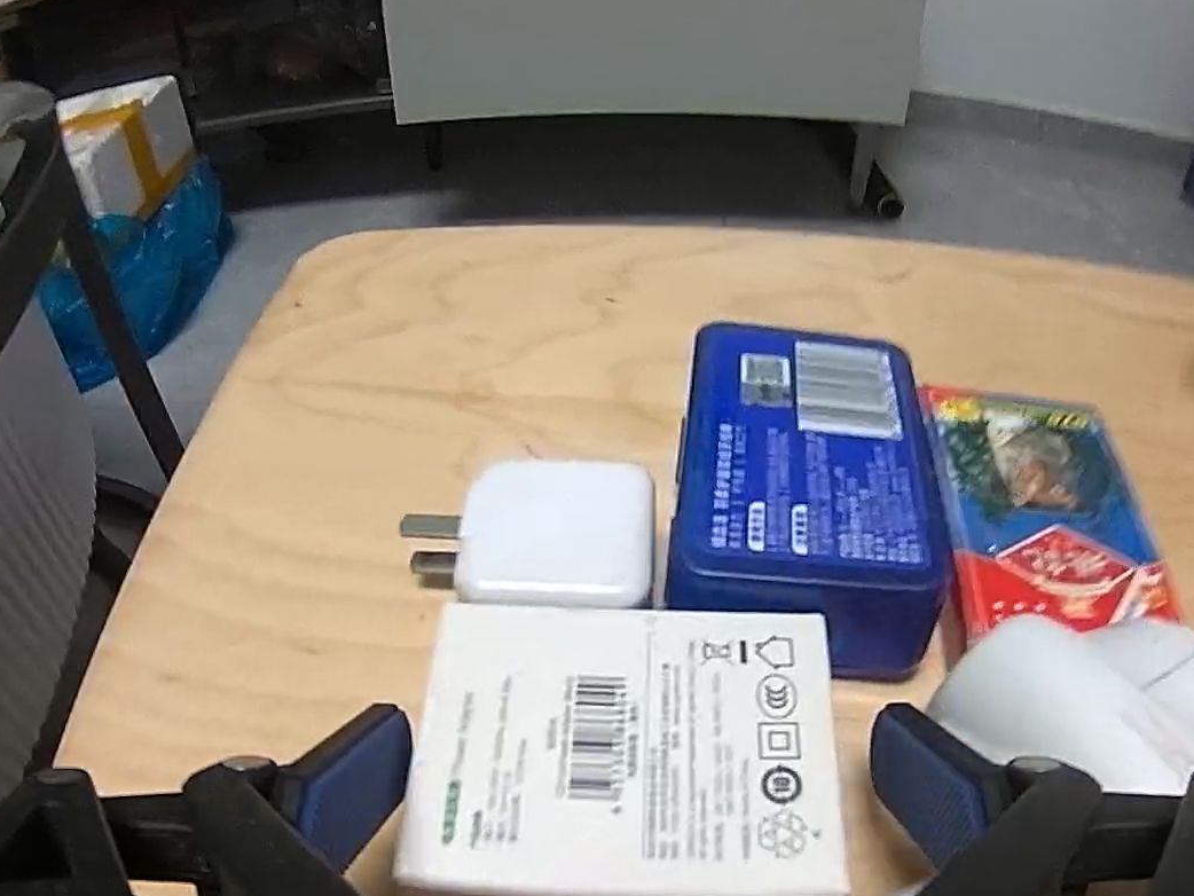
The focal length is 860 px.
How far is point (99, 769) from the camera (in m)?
0.17
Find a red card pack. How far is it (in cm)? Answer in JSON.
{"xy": [1050, 533], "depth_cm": 19.5}
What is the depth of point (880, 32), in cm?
83.2
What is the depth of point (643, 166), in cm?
120.0
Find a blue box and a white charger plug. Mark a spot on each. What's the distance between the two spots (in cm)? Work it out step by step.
Blue box: pixel (808, 487), depth ≈ 18.4 cm
White charger plug: pixel (560, 533), depth ≈ 18.0 cm
Difference in the image plane ≈ 5.4 cm
Depth difference = 18.4 - 18.0 = 0.4 cm
Straight-line distance = √(difference in the image plane² + depth difference²) = √(5.4² + 0.4²) = 5.4 cm
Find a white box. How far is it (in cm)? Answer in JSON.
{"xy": [127, 135], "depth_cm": 77.8}
